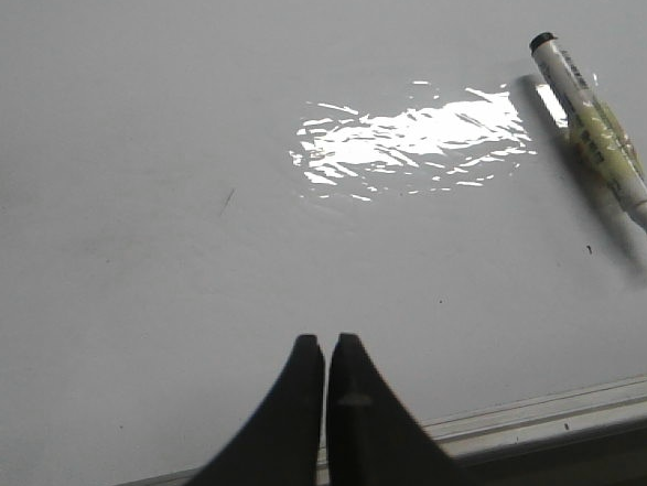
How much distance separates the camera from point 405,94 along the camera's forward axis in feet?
0.994

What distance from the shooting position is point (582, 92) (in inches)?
10.83

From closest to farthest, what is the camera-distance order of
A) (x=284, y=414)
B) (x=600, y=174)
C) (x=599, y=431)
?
1. (x=284, y=414)
2. (x=599, y=431)
3. (x=600, y=174)

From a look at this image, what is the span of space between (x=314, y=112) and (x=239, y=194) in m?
0.064

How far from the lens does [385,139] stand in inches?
11.48

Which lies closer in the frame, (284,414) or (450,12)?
(284,414)

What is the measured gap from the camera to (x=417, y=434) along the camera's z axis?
0.079 m

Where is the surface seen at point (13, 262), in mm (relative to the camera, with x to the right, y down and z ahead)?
(-149, 9, 265)

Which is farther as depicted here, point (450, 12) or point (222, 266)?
point (450, 12)

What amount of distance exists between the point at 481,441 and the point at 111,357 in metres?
0.166

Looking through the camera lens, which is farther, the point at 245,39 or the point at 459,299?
the point at 245,39

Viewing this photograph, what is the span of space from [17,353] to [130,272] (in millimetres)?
60

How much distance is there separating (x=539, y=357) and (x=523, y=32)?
18.9 centimetres

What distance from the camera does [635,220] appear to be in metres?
0.261

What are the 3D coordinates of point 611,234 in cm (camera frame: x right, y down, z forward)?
(14.2, -0.4, 26.9)

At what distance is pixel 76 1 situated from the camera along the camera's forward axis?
31.4 centimetres

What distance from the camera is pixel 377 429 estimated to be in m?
0.079

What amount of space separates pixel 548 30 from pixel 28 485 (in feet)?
1.147

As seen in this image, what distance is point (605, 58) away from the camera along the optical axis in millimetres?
306

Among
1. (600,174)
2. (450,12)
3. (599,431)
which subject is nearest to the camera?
(599,431)

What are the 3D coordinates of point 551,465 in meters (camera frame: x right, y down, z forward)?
(0.093, 0.091, 0.228)

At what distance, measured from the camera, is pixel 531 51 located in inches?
11.59

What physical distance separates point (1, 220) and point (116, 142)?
6.7cm
